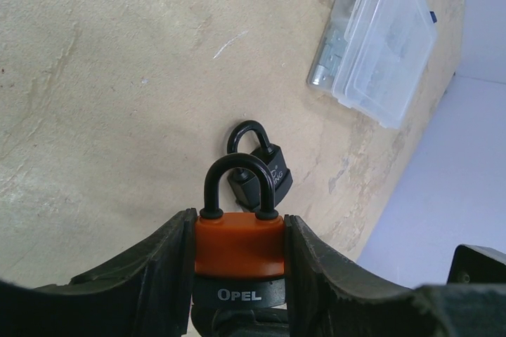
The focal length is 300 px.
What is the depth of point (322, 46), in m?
0.288
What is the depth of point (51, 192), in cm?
16.2
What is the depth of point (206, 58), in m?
0.202
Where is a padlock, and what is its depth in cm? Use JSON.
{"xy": [239, 238], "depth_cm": 13.4}
